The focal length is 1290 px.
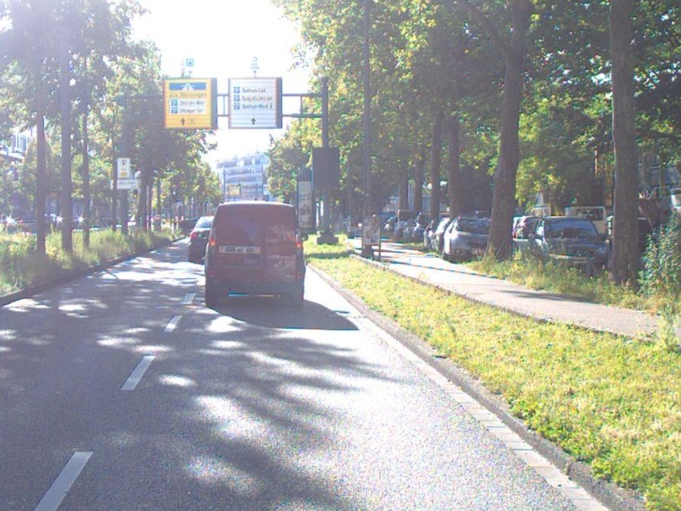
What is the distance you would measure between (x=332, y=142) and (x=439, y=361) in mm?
56489

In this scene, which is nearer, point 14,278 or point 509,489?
point 509,489

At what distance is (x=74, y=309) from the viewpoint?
70.3 ft

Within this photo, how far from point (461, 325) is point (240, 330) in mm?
3365

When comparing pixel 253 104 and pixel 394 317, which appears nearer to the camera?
pixel 394 317

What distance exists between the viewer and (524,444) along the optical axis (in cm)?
901

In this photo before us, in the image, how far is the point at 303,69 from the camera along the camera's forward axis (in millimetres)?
70793

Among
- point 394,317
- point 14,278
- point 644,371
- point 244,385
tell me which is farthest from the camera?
point 14,278

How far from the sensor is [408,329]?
1681 centimetres

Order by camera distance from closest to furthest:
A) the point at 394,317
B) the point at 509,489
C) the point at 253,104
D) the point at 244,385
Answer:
1. the point at 509,489
2. the point at 244,385
3. the point at 394,317
4. the point at 253,104

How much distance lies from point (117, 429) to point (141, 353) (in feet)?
17.3

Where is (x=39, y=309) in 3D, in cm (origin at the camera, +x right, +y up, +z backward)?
(-502, -86, -2134)

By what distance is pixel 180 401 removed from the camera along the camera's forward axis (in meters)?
10.8

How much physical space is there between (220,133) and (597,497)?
193 ft

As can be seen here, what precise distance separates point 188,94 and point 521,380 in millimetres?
49793

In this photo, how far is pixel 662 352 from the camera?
12.1m

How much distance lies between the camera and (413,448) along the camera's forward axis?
28.7 feet

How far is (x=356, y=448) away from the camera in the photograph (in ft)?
28.7

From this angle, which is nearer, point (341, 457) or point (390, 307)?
point (341, 457)

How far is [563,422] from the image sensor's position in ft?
28.9

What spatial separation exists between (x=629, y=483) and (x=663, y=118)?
51076mm

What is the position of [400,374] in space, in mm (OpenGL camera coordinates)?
(578, -1120, -12810)

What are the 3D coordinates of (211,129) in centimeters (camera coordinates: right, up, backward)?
(-651, 607, -6475)
